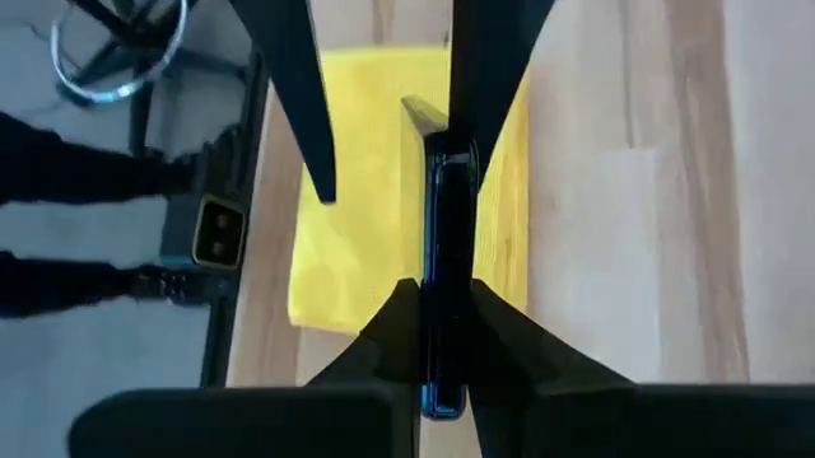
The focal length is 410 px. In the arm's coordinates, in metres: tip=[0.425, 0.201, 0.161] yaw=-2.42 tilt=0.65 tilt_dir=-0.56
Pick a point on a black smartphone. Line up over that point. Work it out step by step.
Black smartphone: pixel (448, 218)
Spot straight below the gripper: (474, 324)
Error right in the image ≈ 0.005 m (as if seen from straight overhead; perspective puts the point's pixel left of the landing spot)
Error up in the image ≈ 0.014 m
Image right, in the arm's axes = (cos(yaw), sin(yaw)) = (cos(-2.42), sin(-2.42)) = (-0.751, -0.661)
Image up, in the arm's axes = (-sin(yaw), cos(yaw)) = (0.661, -0.751)
Move = error right * image right + error up * image up = 0.005 * (-0.751, -0.661) + 0.014 * (0.661, -0.751) = (0.005, -0.014) m
Goal = tip + move = (0.425, 0.201) + (0.005, -0.014) = (0.430, 0.187) m
Length of the move = sqrt(0.005^2 + (-0.014)^2) = 0.015 m
Already lined up (within 0.02 m)? 0.015 < 0.02, so yes
